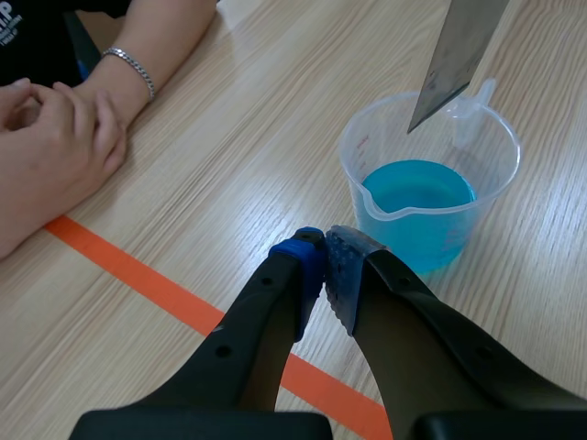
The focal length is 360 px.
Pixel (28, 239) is 0.0 cm above the table.
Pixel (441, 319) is 15.9 cm above the table.
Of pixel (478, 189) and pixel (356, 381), pixel (356, 381) is lower.
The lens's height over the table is 23.3 cm.
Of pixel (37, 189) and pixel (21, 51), pixel (37, 189) is lower.
